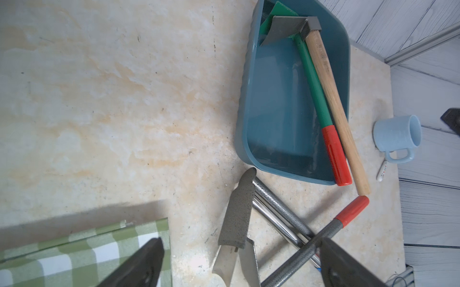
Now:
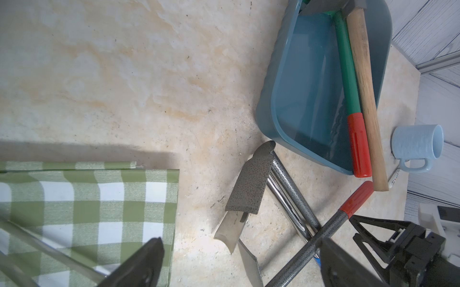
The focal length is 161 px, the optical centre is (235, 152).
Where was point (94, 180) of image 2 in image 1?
[88, 247]
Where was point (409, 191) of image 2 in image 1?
[401, 179]
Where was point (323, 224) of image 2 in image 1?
[317, 232]
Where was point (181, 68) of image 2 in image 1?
[158, 120]
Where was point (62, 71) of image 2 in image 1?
[47, 152]
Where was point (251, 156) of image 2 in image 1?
[237, 185]
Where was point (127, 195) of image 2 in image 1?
[121, 252]
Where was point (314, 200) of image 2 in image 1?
[306, 210]
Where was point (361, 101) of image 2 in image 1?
[331, 114]
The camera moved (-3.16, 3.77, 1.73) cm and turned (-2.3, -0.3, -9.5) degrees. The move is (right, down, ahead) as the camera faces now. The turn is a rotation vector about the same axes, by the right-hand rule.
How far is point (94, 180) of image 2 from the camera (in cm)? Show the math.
In image 1: (88, 247)
Lens distortion: small, but non-square pixels can throw off triangulation
Depth ≈ 17.6 cm
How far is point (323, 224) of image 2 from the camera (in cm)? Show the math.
In image 1: (317, 232)
Lens distortion: small, but non-square pixels can throw off triangulation
Depth ≈ 37.3 cm
